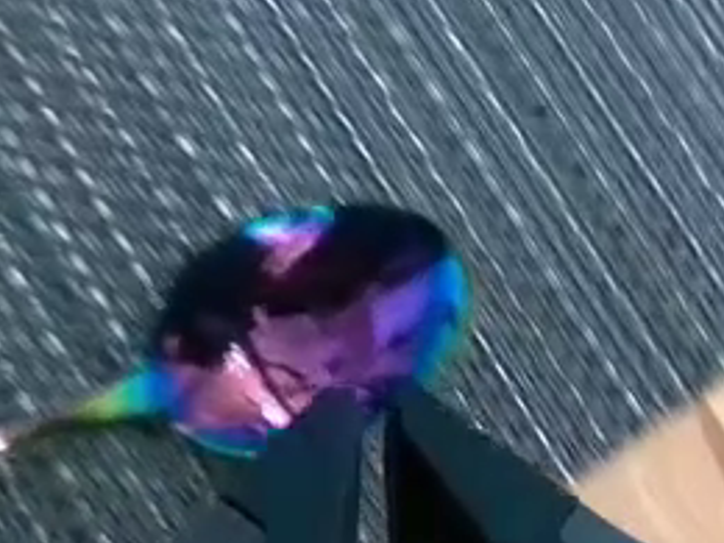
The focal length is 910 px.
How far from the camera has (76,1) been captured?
139 mm

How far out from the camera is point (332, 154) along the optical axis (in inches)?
5.47

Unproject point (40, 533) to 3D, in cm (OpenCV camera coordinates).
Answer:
(-4.4, 3.6, 12.1)

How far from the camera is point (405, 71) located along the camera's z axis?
0.14 meters

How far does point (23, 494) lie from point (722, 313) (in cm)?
10.7

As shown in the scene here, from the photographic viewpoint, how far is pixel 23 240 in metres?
0.13

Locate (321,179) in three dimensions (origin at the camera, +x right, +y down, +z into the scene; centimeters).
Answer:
(-0.6, -1.4, 13.8)

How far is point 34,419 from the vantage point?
0.12 metres

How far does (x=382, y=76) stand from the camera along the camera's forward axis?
0.14 metres

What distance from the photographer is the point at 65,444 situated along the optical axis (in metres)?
0.12

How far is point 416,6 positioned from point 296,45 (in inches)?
0.82

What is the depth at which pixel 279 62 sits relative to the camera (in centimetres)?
14.1

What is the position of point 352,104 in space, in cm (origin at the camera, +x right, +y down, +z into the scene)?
(-0.2, -2.6, 14.1)

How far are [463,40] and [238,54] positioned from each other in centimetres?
3.6

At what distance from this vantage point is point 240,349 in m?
0.13

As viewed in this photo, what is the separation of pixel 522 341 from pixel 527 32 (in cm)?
5.1

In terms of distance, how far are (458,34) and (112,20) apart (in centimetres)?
5.4
